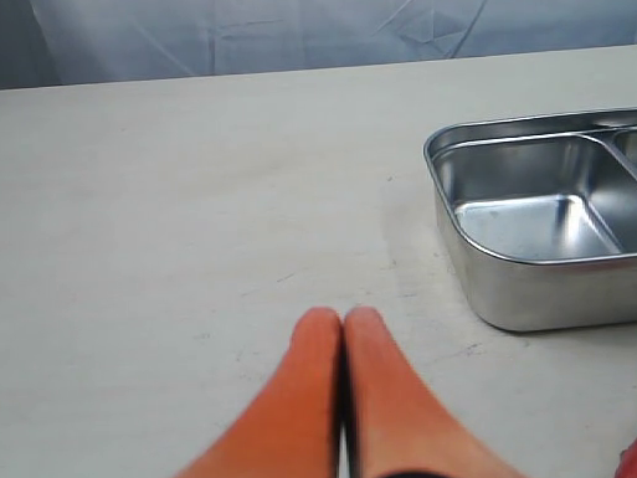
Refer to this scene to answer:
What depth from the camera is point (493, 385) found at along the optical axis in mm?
321

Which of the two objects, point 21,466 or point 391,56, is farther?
point 391,56

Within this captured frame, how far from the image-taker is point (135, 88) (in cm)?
65.1

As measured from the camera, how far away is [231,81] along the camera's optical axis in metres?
0.653

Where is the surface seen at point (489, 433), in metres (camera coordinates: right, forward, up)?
(0.082, 0.299, -0.092)

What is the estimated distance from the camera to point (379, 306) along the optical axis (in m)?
0.371

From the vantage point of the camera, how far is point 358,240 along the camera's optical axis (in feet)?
1.384

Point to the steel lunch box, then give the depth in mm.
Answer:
[560,288], 310 mm

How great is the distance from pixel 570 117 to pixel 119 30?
527 mm

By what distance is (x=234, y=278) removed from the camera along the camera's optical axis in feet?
1.309

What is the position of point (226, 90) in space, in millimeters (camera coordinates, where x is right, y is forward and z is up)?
(-97, 636, 157)

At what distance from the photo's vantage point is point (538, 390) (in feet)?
1.039

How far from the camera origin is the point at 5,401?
336mm

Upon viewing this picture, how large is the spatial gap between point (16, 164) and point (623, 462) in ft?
1.635

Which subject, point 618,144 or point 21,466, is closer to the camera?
point 21,466

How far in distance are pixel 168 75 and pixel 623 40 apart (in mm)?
565

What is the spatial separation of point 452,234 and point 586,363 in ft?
0.317

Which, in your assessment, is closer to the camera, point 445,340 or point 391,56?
point 445,340
